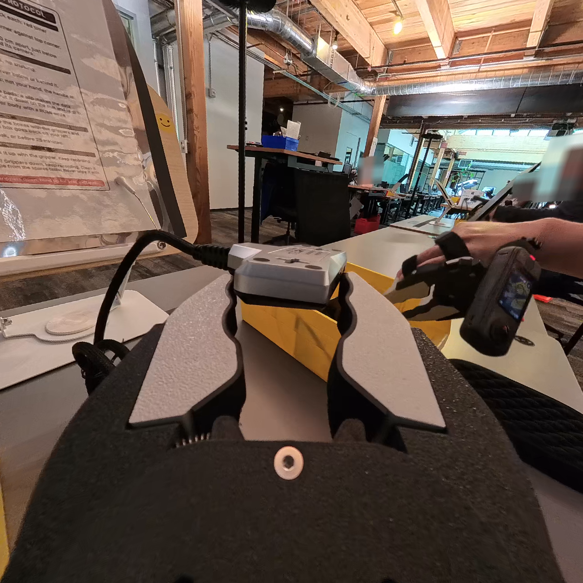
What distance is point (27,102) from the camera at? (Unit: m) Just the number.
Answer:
0.247
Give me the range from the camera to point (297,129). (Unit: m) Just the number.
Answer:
2.222
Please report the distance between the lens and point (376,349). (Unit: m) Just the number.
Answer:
0.081
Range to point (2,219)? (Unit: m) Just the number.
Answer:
0.235
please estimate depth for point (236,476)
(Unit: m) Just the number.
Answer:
0.047
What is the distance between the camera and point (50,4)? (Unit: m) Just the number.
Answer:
0.254
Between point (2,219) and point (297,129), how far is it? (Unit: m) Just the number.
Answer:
2.454
